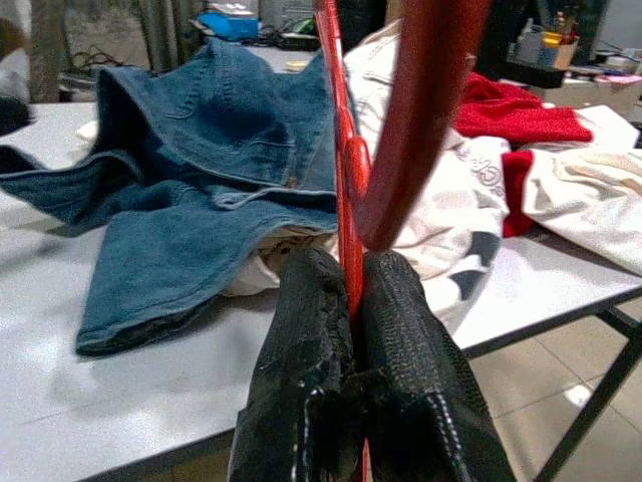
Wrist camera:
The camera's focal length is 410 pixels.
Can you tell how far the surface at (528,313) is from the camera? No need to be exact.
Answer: Roughly 31 cm from the viewpoint.
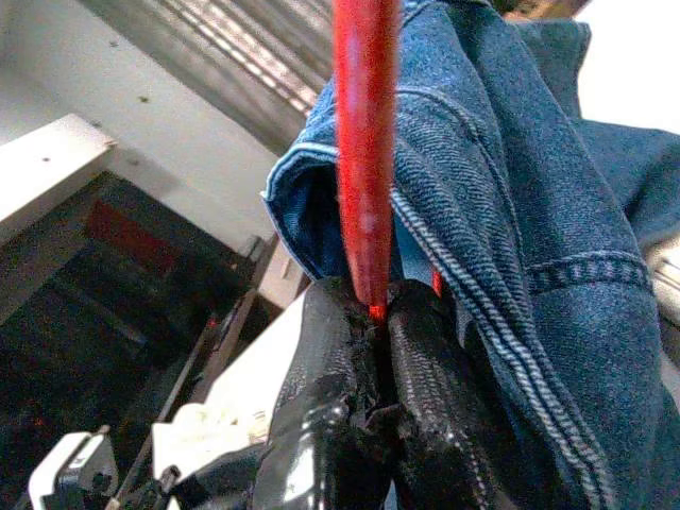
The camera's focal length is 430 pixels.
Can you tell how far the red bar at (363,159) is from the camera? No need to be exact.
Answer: Roughly 6 cm from the viewpoint.
